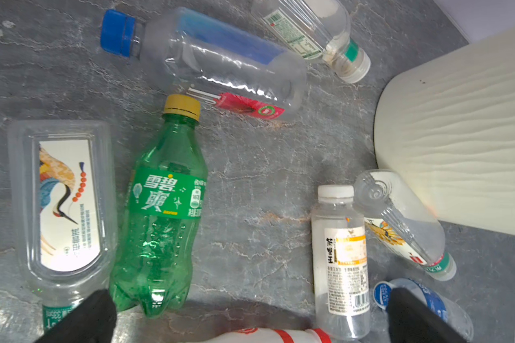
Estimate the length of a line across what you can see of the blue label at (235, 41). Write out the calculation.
Real size ≈ 8.8 cm
Edge pixels: (180, 19), (275, 57)
Size in the image = sqrt((275 - 180)^2 + (57 - 19)^2) = 102 px
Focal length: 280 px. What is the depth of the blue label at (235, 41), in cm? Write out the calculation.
Depth = focal length * real size / size in the image = 280 * 8.8 / 102 = 24.2 cm
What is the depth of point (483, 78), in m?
0.29
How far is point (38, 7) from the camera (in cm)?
22.6
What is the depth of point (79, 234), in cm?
17.6
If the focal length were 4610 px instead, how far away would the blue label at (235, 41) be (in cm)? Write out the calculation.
Depth = focal length * real size / size in the image = 4610 * 8.8 / 102 = 397.7 cm
